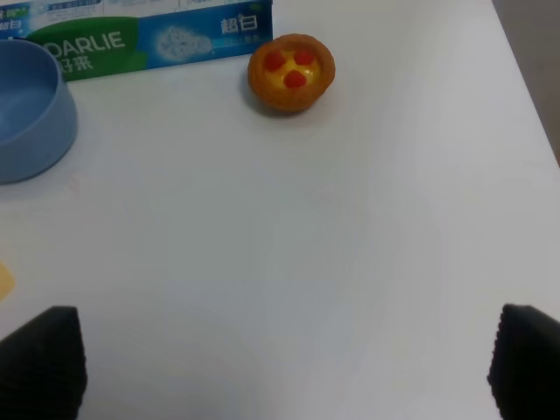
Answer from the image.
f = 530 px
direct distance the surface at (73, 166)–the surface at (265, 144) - 15.6 centimetres
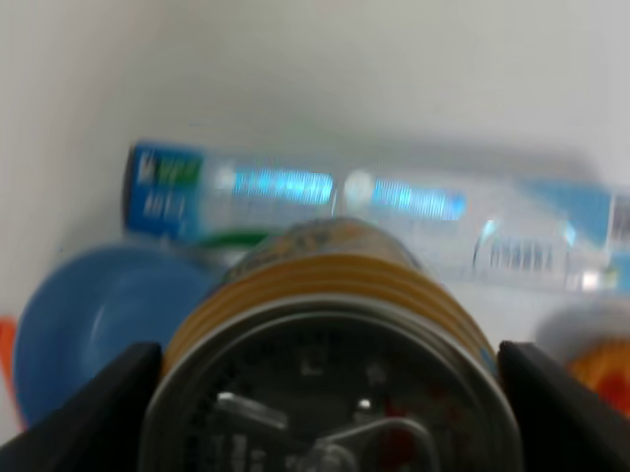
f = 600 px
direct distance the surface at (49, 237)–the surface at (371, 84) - 19.1 centimetres
